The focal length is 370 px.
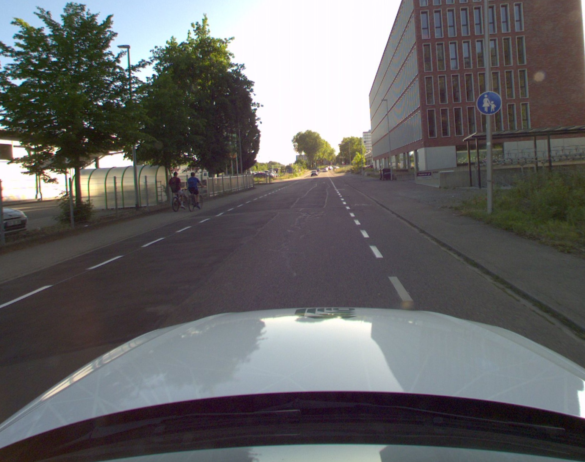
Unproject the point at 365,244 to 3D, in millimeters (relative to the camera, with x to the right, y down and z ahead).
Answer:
(1480, 246, 7415)

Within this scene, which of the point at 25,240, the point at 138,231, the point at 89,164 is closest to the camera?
the point at 25,240

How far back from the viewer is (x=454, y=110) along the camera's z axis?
35004 millimetres

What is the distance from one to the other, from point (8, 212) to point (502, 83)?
3991 centimetres

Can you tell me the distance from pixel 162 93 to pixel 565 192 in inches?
705

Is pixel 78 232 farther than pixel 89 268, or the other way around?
pixel 78 232

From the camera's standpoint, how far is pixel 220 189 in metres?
29.4

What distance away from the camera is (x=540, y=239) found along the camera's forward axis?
677 cm

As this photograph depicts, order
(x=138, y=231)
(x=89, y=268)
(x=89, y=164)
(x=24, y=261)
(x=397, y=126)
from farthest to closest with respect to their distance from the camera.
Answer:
(x=397, y=126)
(x=89, y=164)
(x=138, y=231)
(x=24, y=261)
(x=89, y=268)

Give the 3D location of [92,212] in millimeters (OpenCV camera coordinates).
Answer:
(-7041, -739, 13745)

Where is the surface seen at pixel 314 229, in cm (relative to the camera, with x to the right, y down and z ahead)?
(60, -5, 933)

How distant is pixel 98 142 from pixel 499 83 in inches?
1455

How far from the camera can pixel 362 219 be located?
36.0ft

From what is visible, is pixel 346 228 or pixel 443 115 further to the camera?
pixel 443 115

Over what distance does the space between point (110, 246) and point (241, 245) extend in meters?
3.95

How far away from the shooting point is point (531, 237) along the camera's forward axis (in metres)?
7.15

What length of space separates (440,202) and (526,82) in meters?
29.8

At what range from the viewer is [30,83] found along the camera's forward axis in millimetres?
13410

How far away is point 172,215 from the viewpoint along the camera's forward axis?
1629 cm

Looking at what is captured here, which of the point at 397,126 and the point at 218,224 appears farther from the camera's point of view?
the point at 397,126

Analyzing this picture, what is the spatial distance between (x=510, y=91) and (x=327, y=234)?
4190 centimetres

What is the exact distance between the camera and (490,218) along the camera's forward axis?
29.4 ft

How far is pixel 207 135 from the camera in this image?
2429 cm
